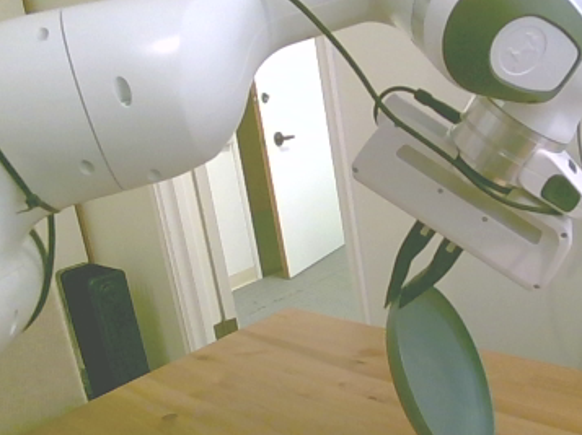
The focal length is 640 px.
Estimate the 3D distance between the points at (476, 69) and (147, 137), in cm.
20.7
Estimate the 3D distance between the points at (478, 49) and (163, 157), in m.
0.203
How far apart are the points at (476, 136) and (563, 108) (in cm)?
6.8
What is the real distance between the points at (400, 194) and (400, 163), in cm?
2.8
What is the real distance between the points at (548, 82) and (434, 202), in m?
0.156
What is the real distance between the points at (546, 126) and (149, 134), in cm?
28.7
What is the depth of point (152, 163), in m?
0.361
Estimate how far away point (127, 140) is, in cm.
34.3
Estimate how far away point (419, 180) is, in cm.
54.9
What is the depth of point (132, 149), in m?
0.348
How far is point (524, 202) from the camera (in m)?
0.521
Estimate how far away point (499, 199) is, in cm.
53.9
